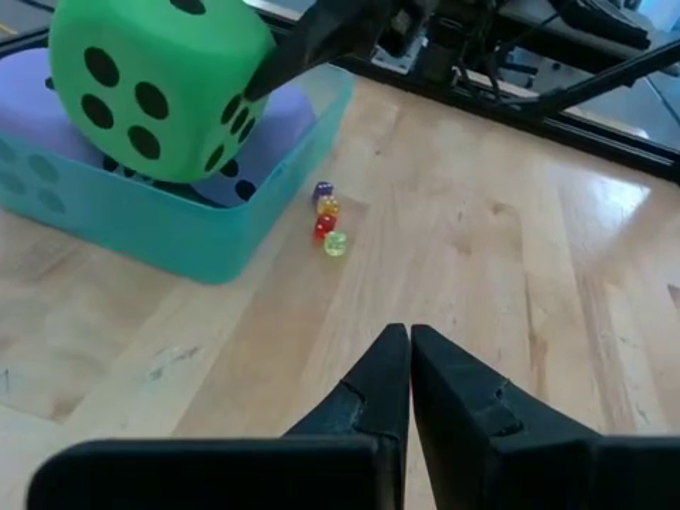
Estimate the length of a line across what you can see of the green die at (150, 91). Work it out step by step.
Physical span ≈ 9.2 cm
Edges: (57, 91), (241, 91)
Span in pixels = 241 - 57 = 184 px
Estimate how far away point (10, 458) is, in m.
0.19
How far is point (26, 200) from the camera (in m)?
0.28
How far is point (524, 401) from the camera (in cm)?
6.8
